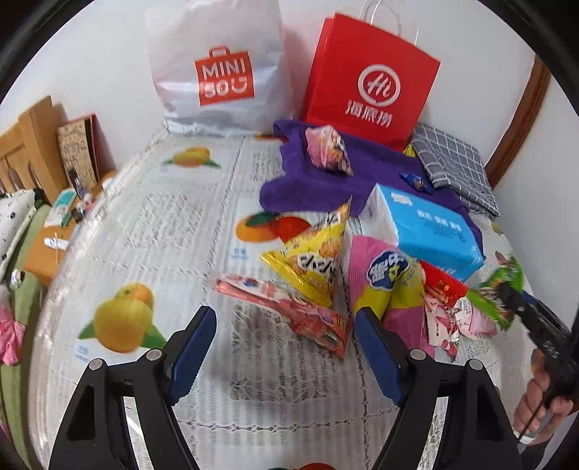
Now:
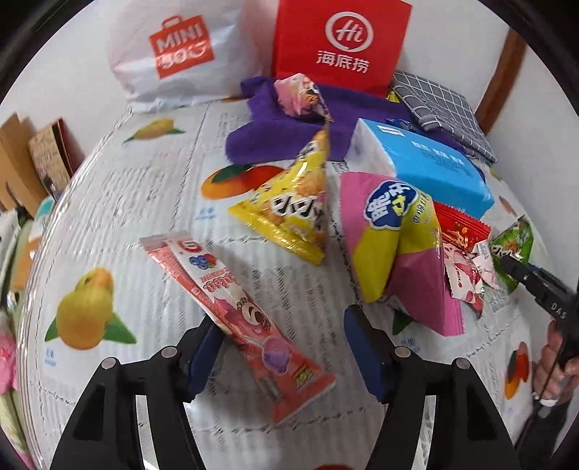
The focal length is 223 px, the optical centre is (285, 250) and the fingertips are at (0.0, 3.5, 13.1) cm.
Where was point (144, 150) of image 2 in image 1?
[182, 177]
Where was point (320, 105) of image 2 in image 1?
[344, 160]
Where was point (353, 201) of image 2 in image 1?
[359, 262]
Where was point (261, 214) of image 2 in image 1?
[287, 264]
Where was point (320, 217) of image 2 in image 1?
[333, 273]
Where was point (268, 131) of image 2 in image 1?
[297, 187]
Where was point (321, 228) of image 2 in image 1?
[333, 281]
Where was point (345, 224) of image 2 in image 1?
[351, 280]
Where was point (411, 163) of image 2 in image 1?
[412, 233]
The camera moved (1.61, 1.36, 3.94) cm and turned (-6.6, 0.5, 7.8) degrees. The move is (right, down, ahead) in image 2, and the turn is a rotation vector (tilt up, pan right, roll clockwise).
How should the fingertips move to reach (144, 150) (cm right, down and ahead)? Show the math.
Same point in image 1: (182, 177)
Lens distortion: too large to triangulate
Depth: about 19.9 cm
Right of the camera: about -16.2 cm
Down from the camera: about -11.6 cm
Offset = (right, down, depth) - fingertips = (-16.2, -11.6, 19.9) - (0.0, 3.5, 13.1) = (-16.2, -15.1, 6.8) cm
If I closed now, would that point be between the fingertips? no
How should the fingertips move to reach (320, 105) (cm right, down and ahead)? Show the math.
Same point in image 1: (344, 160)
Lens distortion: too large to triangulate
Depth: about 23.3 cm
Right of the camera: about 4.4 cm
Down from the camera: about -18.3 cm
Offset = (right, down, depth) - fingertips = (4.4, -18.3, 23.3) - (0.0, 3.5, 13.1) = (4.4, -21.8, 10.2) cm
If I closed now, would that point be between the fingertips? no
